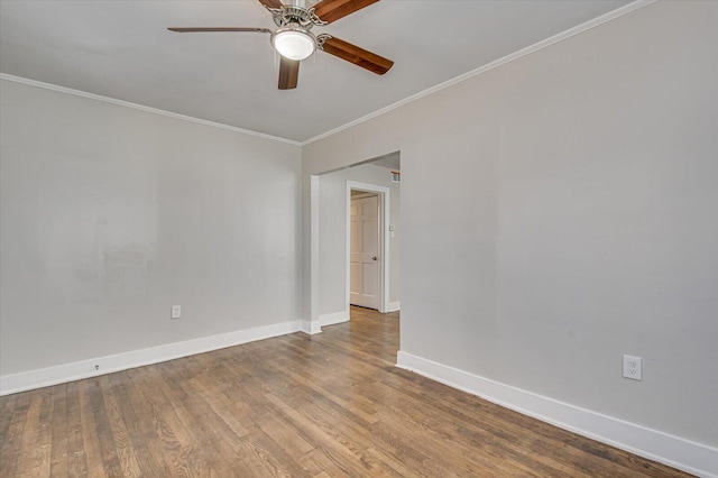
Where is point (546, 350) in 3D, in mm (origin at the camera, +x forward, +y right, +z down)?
(2193, 1235, 734)

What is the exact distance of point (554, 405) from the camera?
214 centimetres

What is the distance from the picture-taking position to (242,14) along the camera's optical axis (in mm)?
1921

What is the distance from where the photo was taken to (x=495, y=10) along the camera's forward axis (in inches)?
74.1

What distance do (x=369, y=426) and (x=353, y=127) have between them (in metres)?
2.87

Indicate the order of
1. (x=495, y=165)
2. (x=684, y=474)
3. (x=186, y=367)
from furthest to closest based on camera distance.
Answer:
(x=186, y=367)
(x=495, y=165)
(x=684, y=474)

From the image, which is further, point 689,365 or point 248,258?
point 248,258

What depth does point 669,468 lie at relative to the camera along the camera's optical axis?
1.71 metres

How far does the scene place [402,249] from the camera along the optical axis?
10.3 ft

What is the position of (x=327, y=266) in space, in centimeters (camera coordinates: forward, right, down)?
(472, -45, 39)

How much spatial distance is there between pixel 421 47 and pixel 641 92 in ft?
4.28

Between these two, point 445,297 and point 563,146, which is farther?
point 445,297

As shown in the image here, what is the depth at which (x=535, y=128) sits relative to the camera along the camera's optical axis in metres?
2.27

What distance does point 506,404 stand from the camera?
93.1 inches

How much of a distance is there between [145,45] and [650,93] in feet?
10.1

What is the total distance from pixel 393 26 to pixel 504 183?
1290 millimetres

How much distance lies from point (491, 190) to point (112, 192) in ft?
10.9

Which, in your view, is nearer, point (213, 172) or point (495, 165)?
point (495, 165)

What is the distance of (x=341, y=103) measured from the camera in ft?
10.3

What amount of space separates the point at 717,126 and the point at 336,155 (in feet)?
10.1

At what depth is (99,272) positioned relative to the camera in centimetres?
302

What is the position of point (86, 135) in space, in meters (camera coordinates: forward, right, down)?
(2.98, -2.43, -0.93)

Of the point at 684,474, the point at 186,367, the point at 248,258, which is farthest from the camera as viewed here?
the point at 248,258
